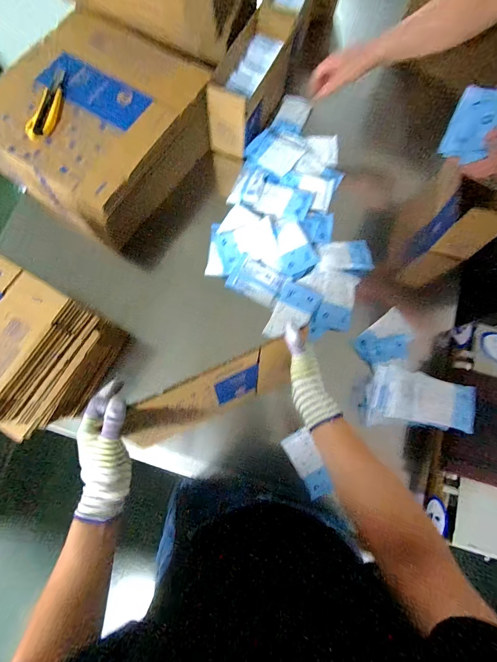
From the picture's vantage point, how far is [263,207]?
2.529 feet

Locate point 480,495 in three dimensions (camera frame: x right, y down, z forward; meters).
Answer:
(0.392, 0.278, 0.506)

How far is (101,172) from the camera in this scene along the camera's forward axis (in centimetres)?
63.2

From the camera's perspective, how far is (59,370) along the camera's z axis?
20.67 inches

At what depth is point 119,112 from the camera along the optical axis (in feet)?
2.165

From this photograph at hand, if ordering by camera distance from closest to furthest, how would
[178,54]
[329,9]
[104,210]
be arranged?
[104,210], [178,54], [329,9]

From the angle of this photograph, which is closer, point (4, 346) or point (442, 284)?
point (4, 346)

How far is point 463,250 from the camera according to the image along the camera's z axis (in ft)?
2.553

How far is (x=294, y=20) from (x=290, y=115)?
0.197m

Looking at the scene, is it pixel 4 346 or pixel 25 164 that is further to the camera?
pixel 25 164

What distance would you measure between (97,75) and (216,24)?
12.08 inches

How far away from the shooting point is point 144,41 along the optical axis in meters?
0.761

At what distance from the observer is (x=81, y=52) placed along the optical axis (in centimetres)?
76.8

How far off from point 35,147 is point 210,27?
1.623 ft

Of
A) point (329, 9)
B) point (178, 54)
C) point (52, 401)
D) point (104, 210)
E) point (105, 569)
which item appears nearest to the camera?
point (105, 569)

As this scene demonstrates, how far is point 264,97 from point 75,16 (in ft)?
1.633

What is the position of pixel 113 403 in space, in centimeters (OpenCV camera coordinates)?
(-17.1, 9.3, 38.3)

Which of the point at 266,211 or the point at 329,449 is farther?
the point at 266,211

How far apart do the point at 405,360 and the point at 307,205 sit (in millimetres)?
438

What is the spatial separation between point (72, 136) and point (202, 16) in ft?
1.362

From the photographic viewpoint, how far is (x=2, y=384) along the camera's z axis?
449 mm

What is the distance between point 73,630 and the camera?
331mm

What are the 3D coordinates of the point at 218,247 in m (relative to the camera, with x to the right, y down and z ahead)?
(-0.074, -0.206, 0.742)
